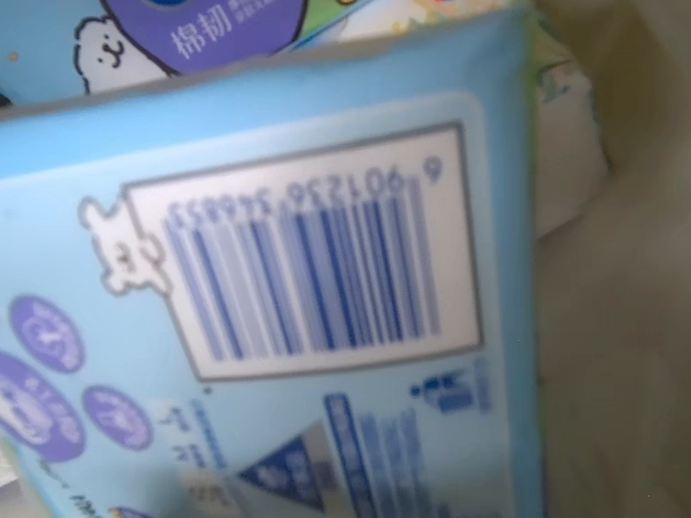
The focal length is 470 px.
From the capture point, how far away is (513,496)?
0.235 ft

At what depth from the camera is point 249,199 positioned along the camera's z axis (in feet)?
0.203

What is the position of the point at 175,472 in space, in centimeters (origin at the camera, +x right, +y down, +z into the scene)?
(-2.9, 3.5, 8.2)

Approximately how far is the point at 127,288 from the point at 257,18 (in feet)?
0.238

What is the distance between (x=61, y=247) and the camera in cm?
6.9

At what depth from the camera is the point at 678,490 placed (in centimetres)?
13.0

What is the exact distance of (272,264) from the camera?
0.211 feet

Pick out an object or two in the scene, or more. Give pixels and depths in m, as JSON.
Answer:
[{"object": "light blue pack", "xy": [278, 318], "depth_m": 0.067}]

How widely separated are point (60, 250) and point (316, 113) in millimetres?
42

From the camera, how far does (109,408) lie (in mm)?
79

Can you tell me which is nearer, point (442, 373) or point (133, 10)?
point (442, 373)

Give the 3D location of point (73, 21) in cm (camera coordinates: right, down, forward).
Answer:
(-6.3, -5.1, 12.0)

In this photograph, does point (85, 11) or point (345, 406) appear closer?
point (345, 406)

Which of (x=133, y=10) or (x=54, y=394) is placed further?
(x=133, y=10)

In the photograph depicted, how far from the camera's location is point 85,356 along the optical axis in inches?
2.99

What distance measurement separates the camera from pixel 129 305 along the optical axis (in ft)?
0.232

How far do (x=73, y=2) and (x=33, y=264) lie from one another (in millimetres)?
75

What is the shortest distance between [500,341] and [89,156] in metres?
0.059
